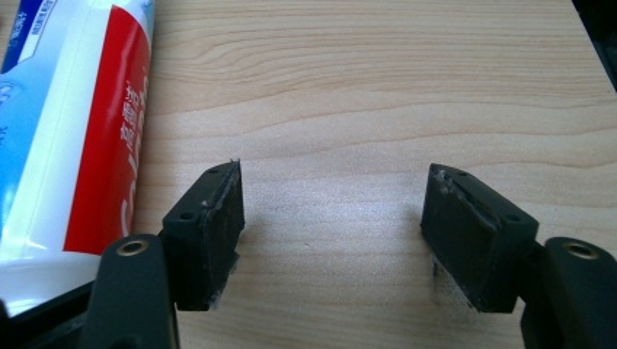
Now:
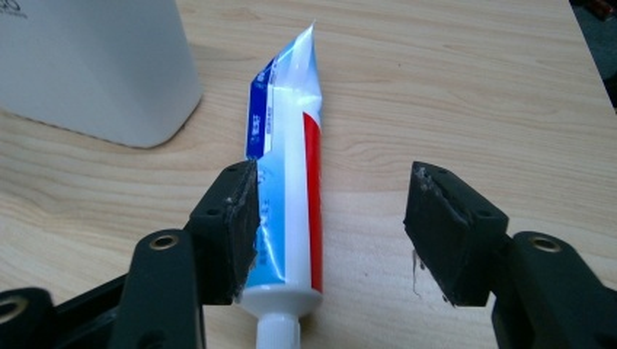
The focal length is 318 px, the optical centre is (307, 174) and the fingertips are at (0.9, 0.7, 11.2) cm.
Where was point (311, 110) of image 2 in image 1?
[130, 4]
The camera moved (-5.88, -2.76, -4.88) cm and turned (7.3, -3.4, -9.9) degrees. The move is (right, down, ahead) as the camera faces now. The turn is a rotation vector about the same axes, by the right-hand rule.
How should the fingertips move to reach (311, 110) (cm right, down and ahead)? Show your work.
In image 1: (130, 4)
Lens distortion: small
Corrected for the turn = (130, 4) rotated by (-7.3, 3.4, 9.9) degrees = (189, 33)
Disparity in x = 189 - 311 = -122 px
Pixels from centre = 189 - 307 = -118 px
Depth = (focal length · move right - pixels from centre · move ahead) / disparity = (318 · (-5.88) - (-118) · (-4.88)) / (-122) = (-1869.84 - 575.84) / (-122) = -2445.68 / (-122) = 20.0 cm
Right of the camera = (x - centre x) · depth / focal length = (311 - 307) · 20.0 / 318 = 0.3 cm
Down from the camera = (y - centre y) · depth / focal length = (110 - 174) · 20.0 / 318 = -4.0 cm
Offset = (right, down, depth) - fingertips = (0.3, -4.0, 20.0) - (0.9, 0.7, 11.2) = (-0.6, -4.7, 8.8) cm
Would the fingertips close on that exact spot? no
